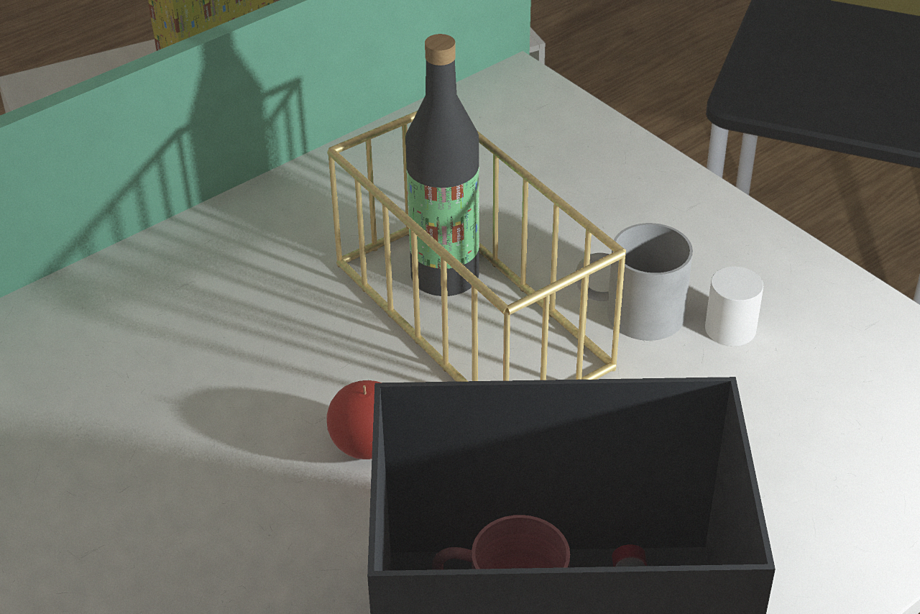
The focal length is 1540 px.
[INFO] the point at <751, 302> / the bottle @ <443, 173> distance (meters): 0.34
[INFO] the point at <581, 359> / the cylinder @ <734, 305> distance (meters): 0.17
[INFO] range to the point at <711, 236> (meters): 1.76
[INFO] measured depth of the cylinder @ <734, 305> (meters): 1.59
